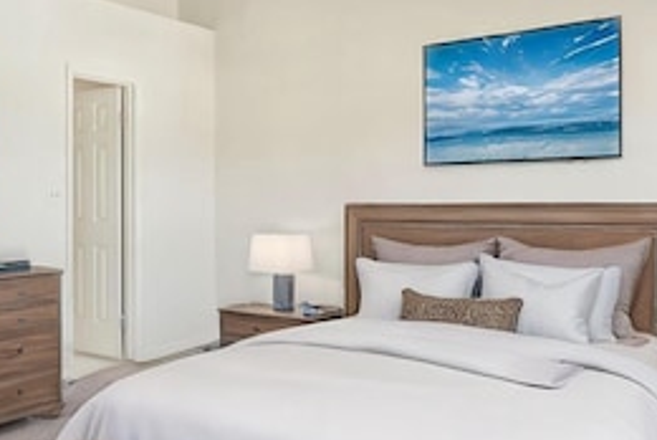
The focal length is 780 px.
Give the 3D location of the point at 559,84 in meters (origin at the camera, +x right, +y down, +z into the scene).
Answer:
(1.24, -0.77, 4.77)

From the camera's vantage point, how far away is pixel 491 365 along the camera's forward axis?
3125 mm

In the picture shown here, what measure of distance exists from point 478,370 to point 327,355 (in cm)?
59

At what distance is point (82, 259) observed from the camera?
5.75m

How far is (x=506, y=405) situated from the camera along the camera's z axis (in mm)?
2722

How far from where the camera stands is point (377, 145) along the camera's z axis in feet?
17.5

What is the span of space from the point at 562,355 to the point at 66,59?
3288mm

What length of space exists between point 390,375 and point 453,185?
2.22 metres

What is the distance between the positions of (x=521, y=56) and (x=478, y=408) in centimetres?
273

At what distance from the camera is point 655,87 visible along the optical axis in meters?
4.56

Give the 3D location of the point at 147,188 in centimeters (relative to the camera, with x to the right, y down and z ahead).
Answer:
(-128, -22, 543)

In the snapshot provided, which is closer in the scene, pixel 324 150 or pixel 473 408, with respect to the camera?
pixel 473 408

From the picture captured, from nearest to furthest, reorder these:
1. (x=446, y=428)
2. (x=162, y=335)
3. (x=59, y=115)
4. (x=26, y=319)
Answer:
(x=446, y=428), (x=26, y=319), (x=59, y=115), (x=162, y=335)

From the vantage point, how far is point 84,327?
5.77m

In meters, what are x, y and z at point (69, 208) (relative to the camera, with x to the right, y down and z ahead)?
(-1.67, -0.07, 4.85)

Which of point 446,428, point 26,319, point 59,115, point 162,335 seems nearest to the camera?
point 446,428

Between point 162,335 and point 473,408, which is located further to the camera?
point 162,335

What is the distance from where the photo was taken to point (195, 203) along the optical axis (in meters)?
5.86

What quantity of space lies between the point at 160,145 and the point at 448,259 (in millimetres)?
2158

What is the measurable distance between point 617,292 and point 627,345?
301mm

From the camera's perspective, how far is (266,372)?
300 centimetres

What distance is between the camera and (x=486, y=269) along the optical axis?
4.31 metres

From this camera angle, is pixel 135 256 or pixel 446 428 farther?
pixel 135 256
